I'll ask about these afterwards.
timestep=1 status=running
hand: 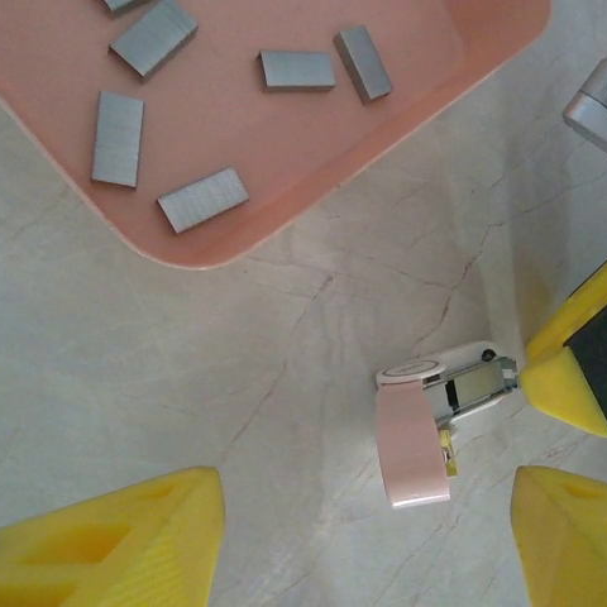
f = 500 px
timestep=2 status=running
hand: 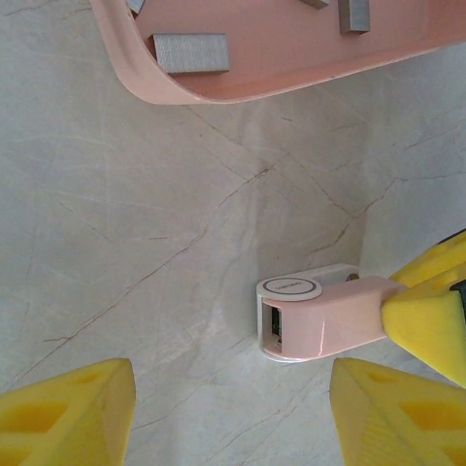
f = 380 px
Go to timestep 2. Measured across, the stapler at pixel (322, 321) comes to 0.054 m.
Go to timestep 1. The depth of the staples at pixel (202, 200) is 0.158 m.
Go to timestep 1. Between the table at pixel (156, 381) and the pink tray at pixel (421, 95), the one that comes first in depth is the table.
